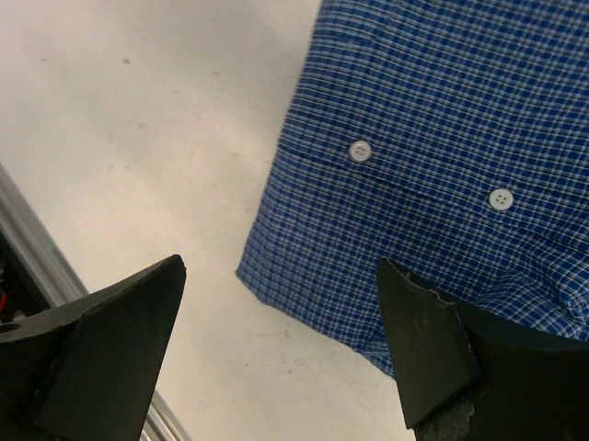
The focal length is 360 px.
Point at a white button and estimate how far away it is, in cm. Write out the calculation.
Location: (502, 197)
Edge pixels: (490, 199), (513, 199)
Size in pixels = 513 − 490 = 23 px
Physical size ≈ 1.3 cm
Depth = focal length × physical size / size in pixels = 360 × 1.3 / 23 = 20.3 cm
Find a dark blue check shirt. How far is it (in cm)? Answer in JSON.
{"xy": [433, 153], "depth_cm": 22.1}
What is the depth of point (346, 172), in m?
0.23
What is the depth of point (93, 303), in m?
0.09
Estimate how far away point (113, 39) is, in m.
0.36
